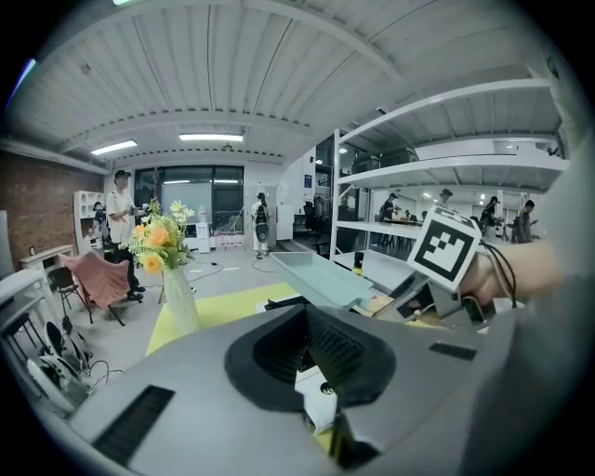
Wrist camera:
> distance camera the pan at 321,275
Reply in plain English.
The depth of the pan at 321,275 is 0.37 meters.
> Between the pan at 321,275 and the vase at 181,299, what's the distance? Reply in plain English.
Straight-line distance, the pan at 321,275 to the vase at 181,299: 0.37 meters.
> Say the depth of the vase at 181,299. Reply in plain English.
In camera coordinates, the vase at 181,299 has a depth of 0.27 meters.
> Depth reading at pixel 372,252? Reply in plain English.
The distance between the camera and pixel 372,252 comes out to 1.62 meters.
> Work out how far pixel 257,132 is from the camera's viewpoint. Reply in plain English.
The depth of pixel 257,132 is 2.62 meters.
> Guess how far pixel 230,237 is from the lens. Reply in plain English.
The picture puts pixel 230,237 at a depth of 3.82 meters.
